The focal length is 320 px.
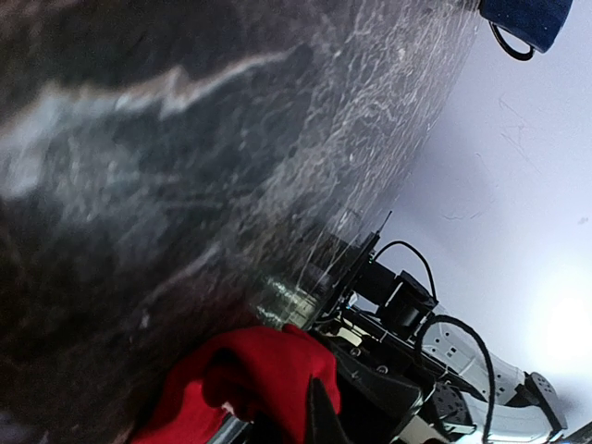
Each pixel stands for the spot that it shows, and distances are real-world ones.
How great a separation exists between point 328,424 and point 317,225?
0.073 meters

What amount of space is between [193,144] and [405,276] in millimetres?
509

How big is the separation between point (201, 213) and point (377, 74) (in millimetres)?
66

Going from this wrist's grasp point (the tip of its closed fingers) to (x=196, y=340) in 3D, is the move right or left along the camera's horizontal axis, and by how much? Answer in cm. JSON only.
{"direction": "left", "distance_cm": 2.5}

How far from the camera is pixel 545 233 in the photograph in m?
0.526

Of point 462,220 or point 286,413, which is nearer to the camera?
point 286,413

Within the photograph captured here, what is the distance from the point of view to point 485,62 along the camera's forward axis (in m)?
0.468

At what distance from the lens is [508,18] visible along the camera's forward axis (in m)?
0.220

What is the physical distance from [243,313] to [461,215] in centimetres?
63.5

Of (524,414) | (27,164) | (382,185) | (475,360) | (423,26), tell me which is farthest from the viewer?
(475,360)

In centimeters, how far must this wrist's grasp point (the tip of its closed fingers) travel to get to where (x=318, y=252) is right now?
7.5

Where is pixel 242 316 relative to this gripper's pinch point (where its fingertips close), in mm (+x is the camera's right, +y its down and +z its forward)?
(-17, -21, 10)

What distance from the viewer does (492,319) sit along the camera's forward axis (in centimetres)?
64.4

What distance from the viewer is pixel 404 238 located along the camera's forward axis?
2.219 feet

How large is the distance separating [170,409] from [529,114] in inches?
27.08

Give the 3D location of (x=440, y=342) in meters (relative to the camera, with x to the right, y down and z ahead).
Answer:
(0.229, 0.180, 0.418)

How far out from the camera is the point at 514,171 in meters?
0.522

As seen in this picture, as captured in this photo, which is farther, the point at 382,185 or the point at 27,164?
the point at 382,185

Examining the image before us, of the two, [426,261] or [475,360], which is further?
[426,261]

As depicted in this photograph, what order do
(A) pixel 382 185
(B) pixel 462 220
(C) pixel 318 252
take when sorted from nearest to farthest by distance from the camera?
(C) pixel 318 252 < (A) pixel 382 185 < (B) pixel 462 220

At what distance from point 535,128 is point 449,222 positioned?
274 mm

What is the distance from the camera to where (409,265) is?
688mm

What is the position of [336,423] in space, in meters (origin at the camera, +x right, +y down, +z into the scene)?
(0.011, 0.046, 0.062)

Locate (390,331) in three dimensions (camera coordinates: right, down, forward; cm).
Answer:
(16.3, 17.2, 46.8)

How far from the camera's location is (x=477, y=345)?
39.4 cm

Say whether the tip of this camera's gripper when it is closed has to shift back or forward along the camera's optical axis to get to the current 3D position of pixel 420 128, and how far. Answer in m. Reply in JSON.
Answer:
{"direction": "forward", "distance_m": 0.189}

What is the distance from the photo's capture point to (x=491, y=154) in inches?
20.95
